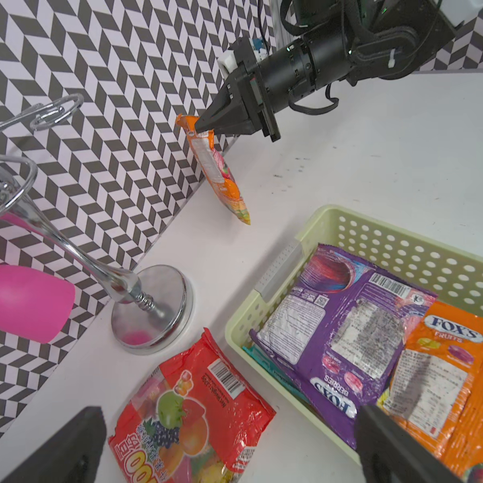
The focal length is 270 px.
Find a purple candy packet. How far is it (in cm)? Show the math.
Position in the image: (333, 334)
Endpoints: (302, 391), (370, 263)
Size in pixels = sqrt((370 - 302)^2 + (391 - 263)^2) = 145 px
Real size: about 15.7 cm
Depth = focal length * real size / size in pixels = 270 * 15.7 / 145 = 29.2 cm
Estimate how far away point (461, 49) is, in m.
0.523
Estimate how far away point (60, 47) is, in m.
0.379
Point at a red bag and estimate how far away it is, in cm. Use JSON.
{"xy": [194, 420], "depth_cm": 29.5}
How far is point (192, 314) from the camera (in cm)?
43.1
